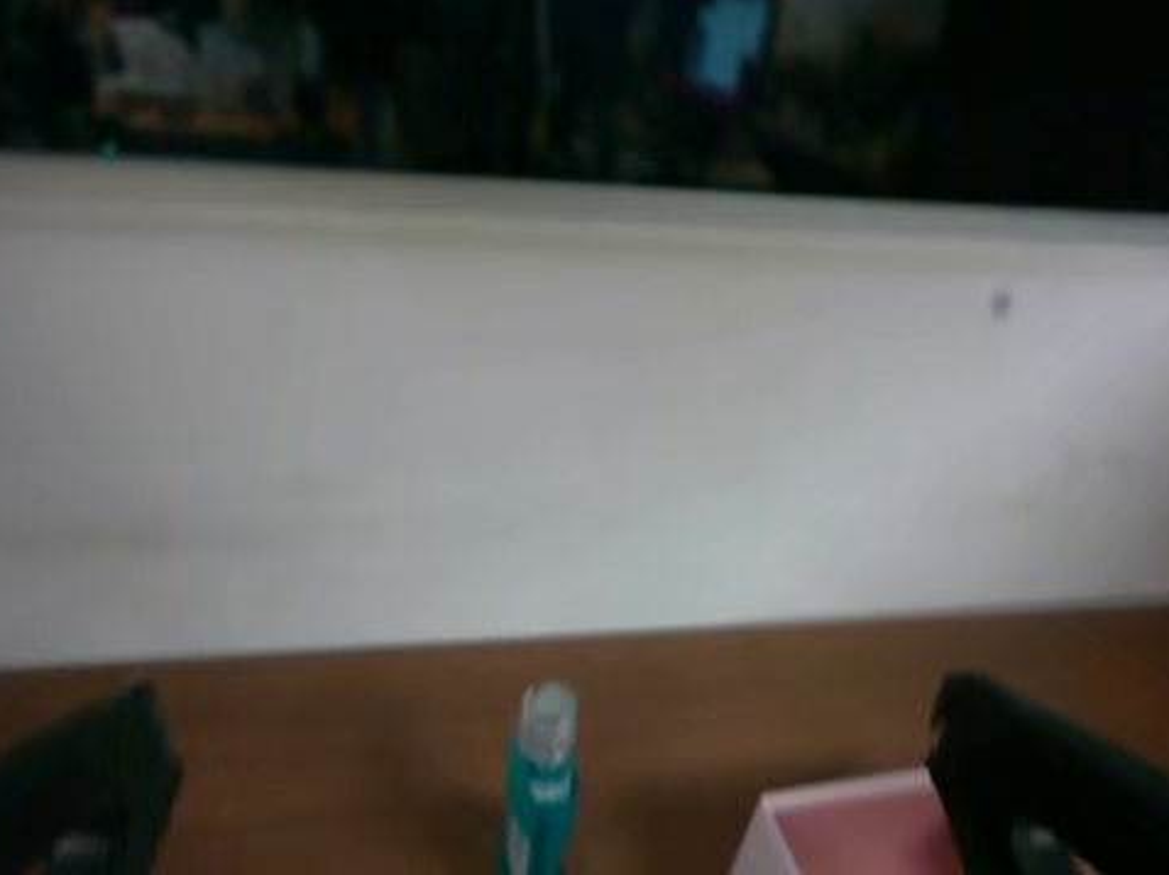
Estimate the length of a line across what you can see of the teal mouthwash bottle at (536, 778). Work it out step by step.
Physical span ≈ 4.0 cm
Opposite edges: (506, 776), (577, 781)
Apparent span = sqrt((577 - 506)^2 + (781 - 776)^2) = 71 px
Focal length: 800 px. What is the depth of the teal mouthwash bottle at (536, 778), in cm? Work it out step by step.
Distance from the camera = focal length * physical span / apparent span = 800 * 4.0 / 71 = 45.1 cm
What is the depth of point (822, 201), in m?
0.57
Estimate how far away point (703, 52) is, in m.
0.52
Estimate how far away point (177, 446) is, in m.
0.56
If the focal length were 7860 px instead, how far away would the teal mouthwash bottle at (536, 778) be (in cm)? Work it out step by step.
Distance from the camera = focal length * physical span / apparent span = 7860 * 4.0 / 71 = 442.8 cm
